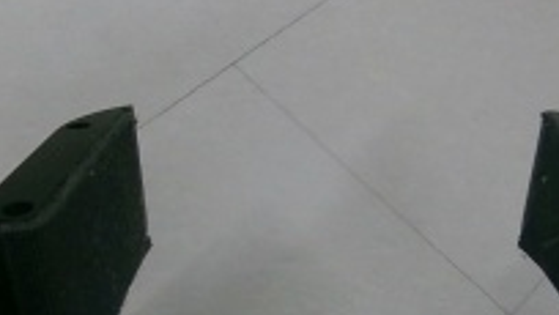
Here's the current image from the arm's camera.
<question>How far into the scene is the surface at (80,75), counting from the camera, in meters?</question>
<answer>about 0.156 meters</answer>
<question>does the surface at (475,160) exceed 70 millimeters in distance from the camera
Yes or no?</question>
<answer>yes</answer>
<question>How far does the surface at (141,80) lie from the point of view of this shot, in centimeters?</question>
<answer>about 15.6 centimeters</answer>
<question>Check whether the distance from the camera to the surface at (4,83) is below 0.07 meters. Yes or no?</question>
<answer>no</answer>
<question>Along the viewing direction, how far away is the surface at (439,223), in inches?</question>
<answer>about 5.5 inches</answer>
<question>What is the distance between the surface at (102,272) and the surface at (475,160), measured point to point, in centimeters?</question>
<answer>about 9.7 centimeters</answer>
